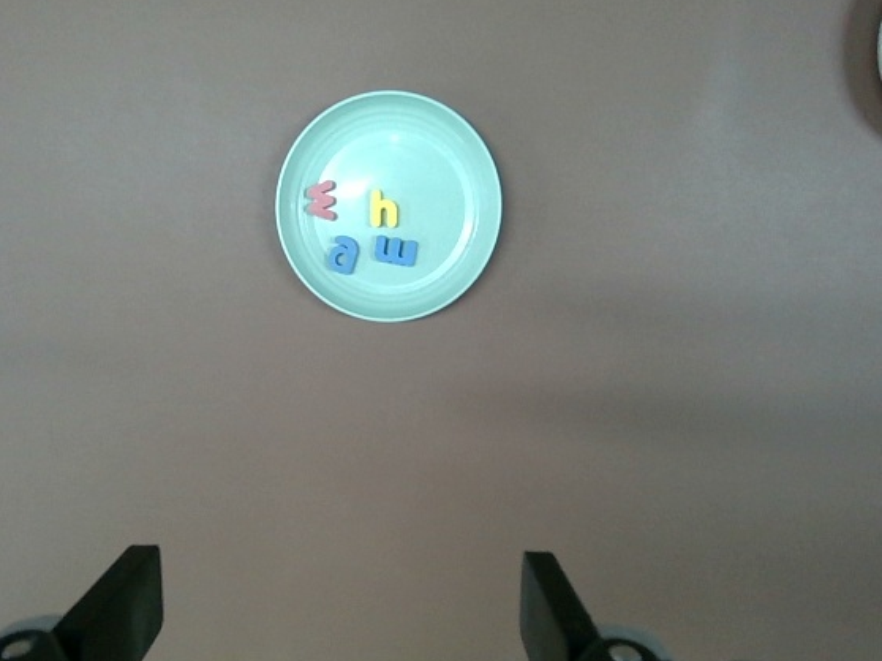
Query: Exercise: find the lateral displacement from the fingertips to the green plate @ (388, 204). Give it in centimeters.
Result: 1.6 right
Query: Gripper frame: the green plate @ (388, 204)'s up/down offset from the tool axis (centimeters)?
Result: 15.8 up
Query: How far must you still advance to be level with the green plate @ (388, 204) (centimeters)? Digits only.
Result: 40.5
